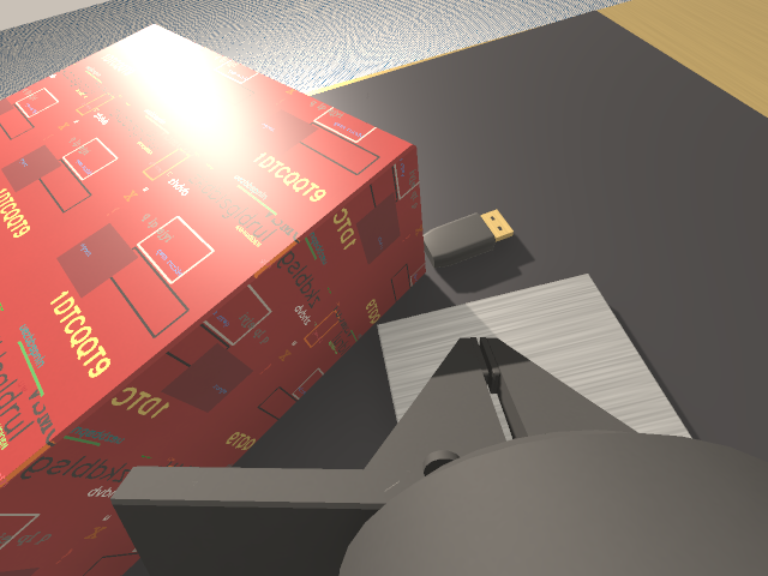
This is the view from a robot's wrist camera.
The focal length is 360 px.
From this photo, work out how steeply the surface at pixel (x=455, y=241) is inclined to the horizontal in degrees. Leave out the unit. 0
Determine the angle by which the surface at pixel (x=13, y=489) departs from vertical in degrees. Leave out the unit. 0
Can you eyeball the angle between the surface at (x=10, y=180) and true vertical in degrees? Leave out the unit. 90
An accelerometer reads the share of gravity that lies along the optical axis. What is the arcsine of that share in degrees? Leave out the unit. 57
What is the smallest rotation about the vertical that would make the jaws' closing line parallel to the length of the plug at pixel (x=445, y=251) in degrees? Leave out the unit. 20
